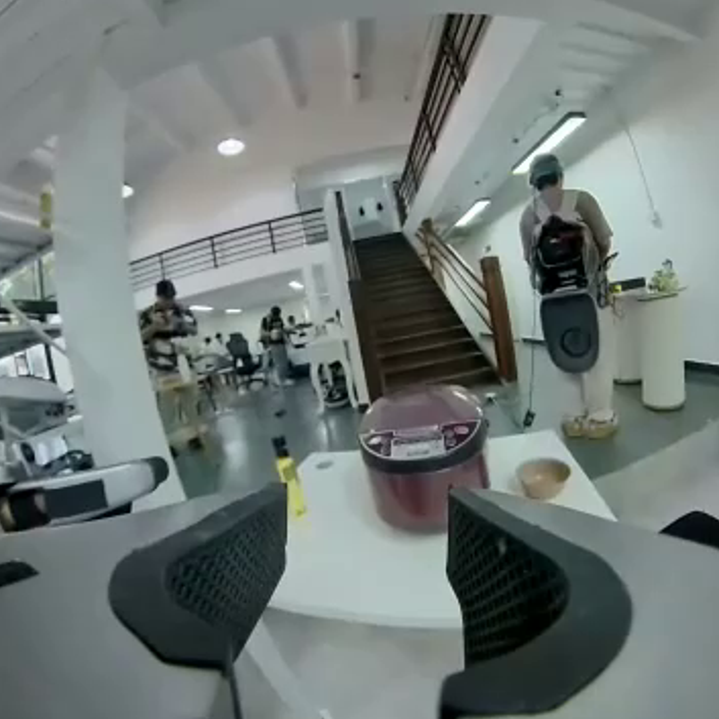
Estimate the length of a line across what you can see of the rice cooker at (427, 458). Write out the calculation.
Actual size: about 20.5 cm
Edge pixels: (363, 458), (483, 458)
Apparent size = 483 - 363 = 120 px
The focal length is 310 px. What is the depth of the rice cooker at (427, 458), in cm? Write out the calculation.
Distance from the camera = focal length * actual size / apparent size = 310 * 20.5 / 120 = 53.0 cm
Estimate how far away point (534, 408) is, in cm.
219.6
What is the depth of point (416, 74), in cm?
559.9
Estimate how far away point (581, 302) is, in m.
1.358
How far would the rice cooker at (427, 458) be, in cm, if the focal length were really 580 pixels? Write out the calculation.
Distance from the camera = focal length * actual size / apparent size = 580 * 20.5 / 120 = 99.1 cm
